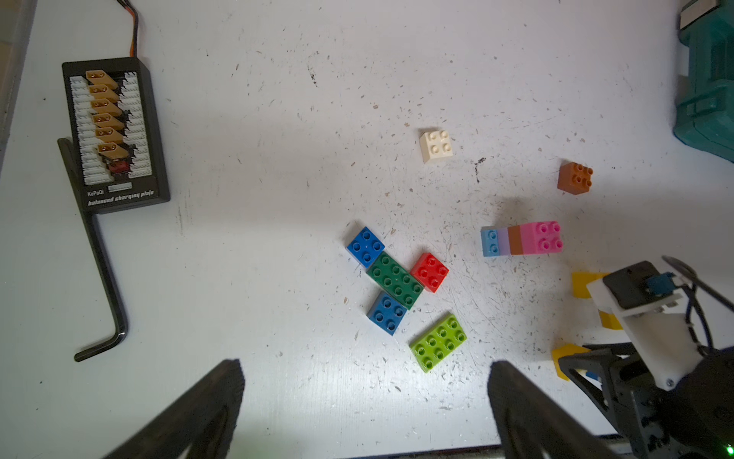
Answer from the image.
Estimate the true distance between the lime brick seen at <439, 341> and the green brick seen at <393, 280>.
8.4 cm
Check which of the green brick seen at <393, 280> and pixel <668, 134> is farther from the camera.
pixel <668, 134>
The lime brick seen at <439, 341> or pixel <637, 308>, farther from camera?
the lime brick seen at <439, 341>
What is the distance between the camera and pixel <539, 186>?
35.1 cm
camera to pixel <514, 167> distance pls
34.8 cm
